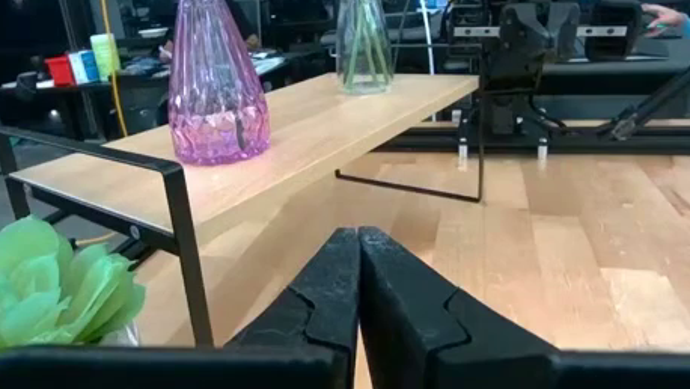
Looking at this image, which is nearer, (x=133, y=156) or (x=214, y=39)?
(x=133, y=156)

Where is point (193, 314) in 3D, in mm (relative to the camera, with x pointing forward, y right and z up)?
(237, -75, -59)

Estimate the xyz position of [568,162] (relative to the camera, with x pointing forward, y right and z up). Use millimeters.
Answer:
(699, 306, 46)

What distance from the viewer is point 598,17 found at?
1.729 feet

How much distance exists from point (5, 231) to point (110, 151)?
6.4cm

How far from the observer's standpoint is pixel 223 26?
0.978 ft

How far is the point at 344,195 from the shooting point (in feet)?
2.110

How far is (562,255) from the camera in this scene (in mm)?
475

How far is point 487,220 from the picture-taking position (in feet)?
1.803

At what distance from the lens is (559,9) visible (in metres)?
0.532

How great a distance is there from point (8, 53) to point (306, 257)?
14.560 ft

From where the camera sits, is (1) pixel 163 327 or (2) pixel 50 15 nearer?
(1) pixel 163 327

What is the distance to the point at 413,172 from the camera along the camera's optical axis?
0.703 m

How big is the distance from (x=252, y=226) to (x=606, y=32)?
0.440m

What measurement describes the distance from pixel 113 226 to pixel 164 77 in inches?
82.16

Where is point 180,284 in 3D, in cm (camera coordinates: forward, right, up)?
(46.3, -16.0, -8.7)

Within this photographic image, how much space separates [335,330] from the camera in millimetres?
64

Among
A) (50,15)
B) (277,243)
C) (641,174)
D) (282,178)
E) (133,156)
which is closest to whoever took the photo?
(133,156)

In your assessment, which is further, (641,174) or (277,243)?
(641,174)

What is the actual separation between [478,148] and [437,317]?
2.221 ft

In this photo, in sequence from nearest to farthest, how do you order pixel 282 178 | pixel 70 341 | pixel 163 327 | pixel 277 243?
pixel 70 341, pixel 282 178, pixel 163 327, pixel 277 243

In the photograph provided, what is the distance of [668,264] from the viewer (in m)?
0.450

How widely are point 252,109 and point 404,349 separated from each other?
264 millimetres
